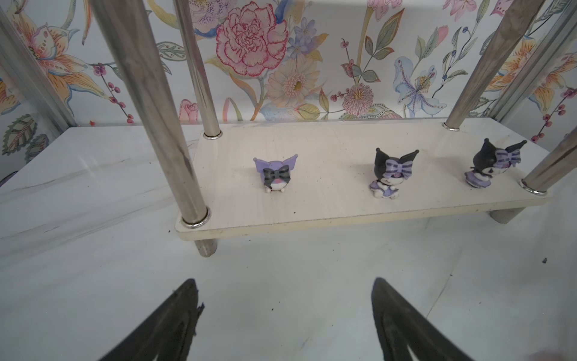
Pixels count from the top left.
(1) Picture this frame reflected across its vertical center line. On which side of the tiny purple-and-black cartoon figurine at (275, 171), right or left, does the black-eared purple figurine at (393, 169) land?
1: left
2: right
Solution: 1
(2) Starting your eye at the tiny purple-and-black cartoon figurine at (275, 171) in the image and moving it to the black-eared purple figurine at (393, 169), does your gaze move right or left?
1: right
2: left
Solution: 1
